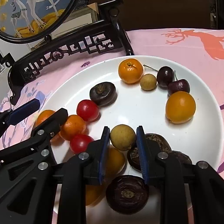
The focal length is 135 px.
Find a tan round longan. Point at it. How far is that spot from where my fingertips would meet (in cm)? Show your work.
Where the fingertips would meet: at (124, 133), depth ≈ 12.9 cm
Tan round longan: at (123, 136), depth ≈ 11.1 cm
Forward = object depth - fingertip depth = 11.1 - 12.9 = -1.8 cm
Right of the fingertips ≈ -0.1 cm
Down from the fingertips ≈ -0.2 cm
Total distance = √(forward² + right² + down²) = √((-1.8)² + (-0.1)² + (-0.2)²) = 1.8 cm
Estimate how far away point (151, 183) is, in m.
0.06
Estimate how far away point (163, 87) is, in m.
0.19
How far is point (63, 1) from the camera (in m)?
0.22
